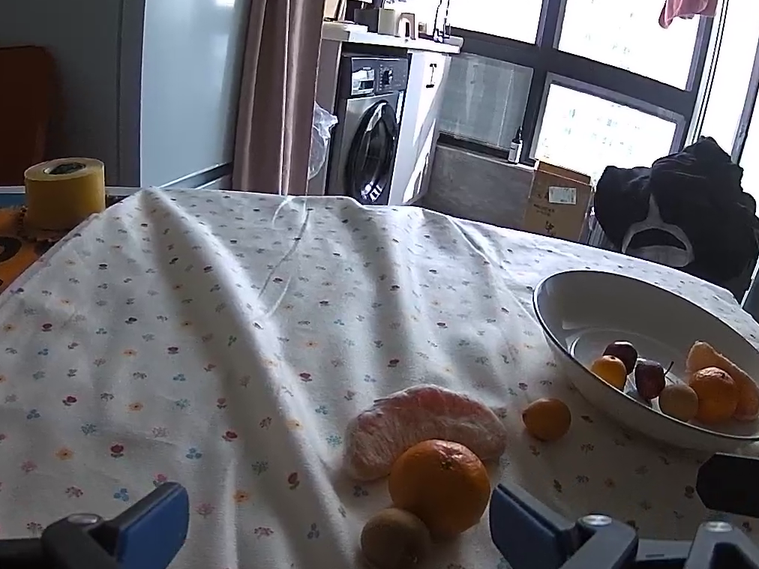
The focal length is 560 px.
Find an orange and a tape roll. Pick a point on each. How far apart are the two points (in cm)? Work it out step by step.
Orange: pixel (436, 481), depth ≈ 22.1 cm
Tape roll: pixel (66, 190), depth ≈ 44.4 cm
Gap across the image ≈ 35.0 cm
Depth gap = 44.4 - 22.1 = 22.3 cm
Total distance = √(gap across the image² + depth gap²) = √(35.0² + 22.3²) = 41.5 cm
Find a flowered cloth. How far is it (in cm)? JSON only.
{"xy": [207, 342], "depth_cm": 33.0}
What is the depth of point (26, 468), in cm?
22.7
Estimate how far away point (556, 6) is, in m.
2.215
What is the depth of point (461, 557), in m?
0.225
